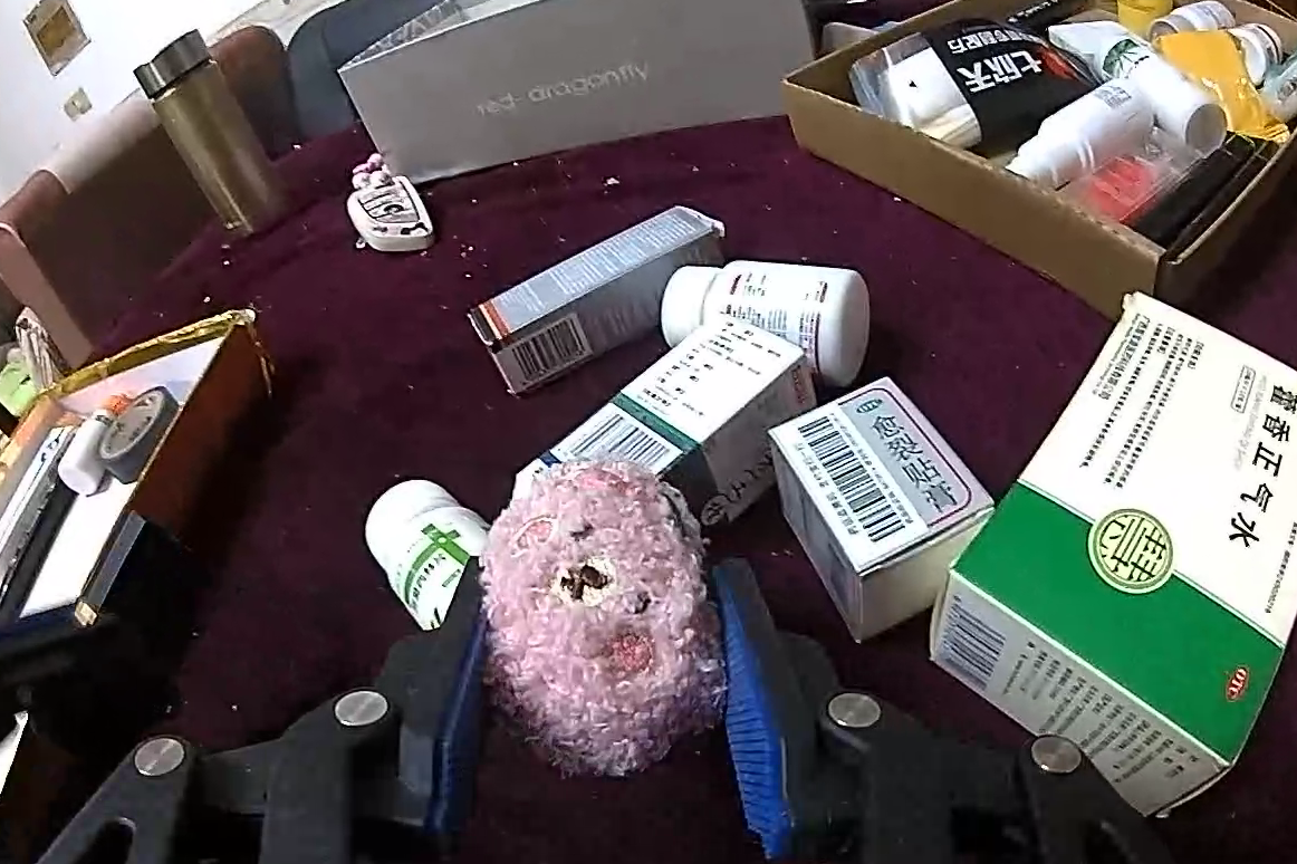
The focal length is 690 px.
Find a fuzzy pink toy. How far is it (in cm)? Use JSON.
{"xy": [599, 625], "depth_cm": 9.8}
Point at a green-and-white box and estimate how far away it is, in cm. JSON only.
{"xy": [1152, 536], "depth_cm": 9.7}
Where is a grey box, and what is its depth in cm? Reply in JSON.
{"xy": [572, 78], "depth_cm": 35.7}
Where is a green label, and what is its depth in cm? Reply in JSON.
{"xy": [421, 541], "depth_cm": 17.5}
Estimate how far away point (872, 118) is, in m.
0.242
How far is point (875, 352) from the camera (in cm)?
21.2
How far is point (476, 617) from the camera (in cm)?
10.1
